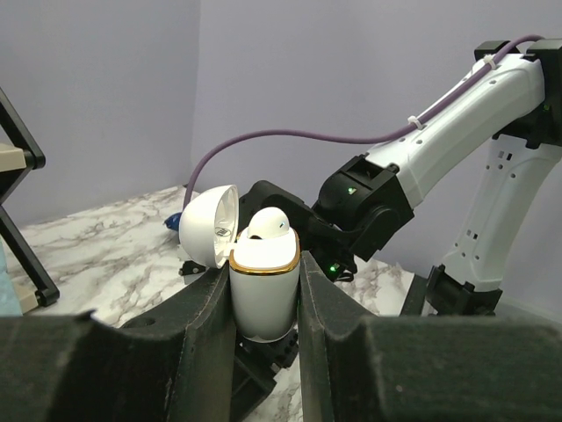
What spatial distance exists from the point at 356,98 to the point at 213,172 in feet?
1.561

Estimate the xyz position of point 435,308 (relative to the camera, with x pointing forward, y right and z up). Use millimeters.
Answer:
(492, 219, -134)

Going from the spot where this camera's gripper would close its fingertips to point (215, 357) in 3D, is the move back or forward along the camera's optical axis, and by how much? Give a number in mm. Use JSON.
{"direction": "back", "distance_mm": 61}

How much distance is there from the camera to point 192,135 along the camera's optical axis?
3.382ft

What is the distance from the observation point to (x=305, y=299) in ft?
0.306

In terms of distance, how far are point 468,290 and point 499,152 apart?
6.96 inches

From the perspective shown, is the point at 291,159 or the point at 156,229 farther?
the point at 291,159

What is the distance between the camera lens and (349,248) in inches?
12.22

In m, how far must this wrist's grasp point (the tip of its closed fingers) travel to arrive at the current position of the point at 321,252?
0.178

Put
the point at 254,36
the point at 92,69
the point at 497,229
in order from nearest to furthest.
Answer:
1. the point at 497,229
2. the point at 92,69
3. the point at 254,36

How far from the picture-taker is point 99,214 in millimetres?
787

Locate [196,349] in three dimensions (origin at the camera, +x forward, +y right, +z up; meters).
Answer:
(0.070, -0.018, -0.027)

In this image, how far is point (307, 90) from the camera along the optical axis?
82.0cm

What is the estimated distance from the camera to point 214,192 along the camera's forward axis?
0.116m

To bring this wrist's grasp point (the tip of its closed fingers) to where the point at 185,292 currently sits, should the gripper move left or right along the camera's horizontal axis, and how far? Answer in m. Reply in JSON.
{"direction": "left", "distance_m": 0.021}

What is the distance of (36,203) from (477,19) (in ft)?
3.045

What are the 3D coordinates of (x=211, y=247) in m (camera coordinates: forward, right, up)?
(0.102, -0.021, -0.010)

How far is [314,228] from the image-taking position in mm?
305

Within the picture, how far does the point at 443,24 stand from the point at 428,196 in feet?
1.123

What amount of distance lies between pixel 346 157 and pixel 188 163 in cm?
50.1

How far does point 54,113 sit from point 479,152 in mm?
849

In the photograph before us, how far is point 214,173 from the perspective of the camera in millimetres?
1033

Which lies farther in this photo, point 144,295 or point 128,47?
point 128,47

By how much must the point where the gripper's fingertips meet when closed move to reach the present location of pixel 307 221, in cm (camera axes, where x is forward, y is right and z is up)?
(15.5, 2.8, 1.4)

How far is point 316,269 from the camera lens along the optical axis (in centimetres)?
11.9

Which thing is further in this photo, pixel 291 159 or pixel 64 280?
pixel 291 159

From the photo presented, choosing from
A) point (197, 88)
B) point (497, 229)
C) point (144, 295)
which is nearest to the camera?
point (497, 229)
